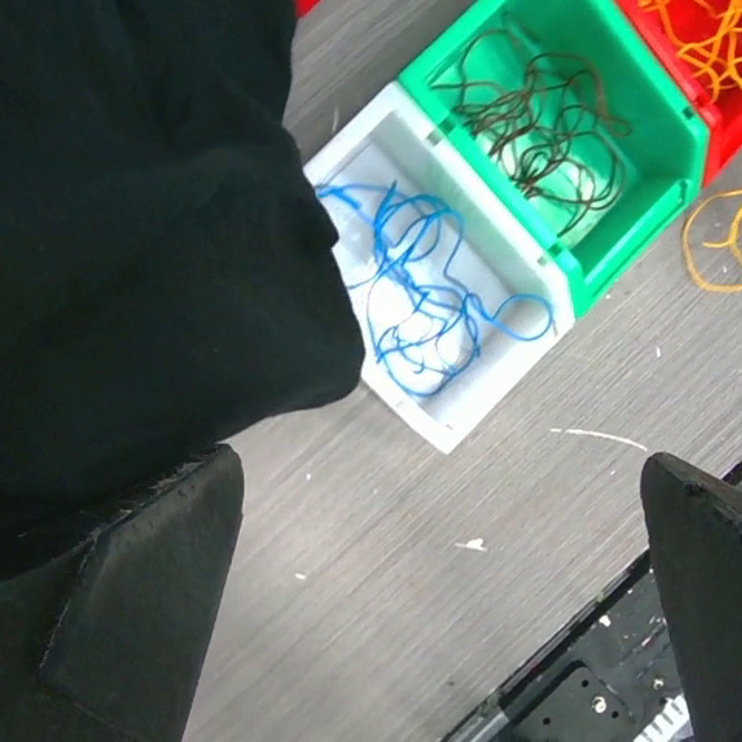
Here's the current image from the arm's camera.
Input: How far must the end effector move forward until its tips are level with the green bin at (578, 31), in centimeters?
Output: 31.8 centimeters
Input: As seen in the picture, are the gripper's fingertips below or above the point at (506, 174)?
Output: below
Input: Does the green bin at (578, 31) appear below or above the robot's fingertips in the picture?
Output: above
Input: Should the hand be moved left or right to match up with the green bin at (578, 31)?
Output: right
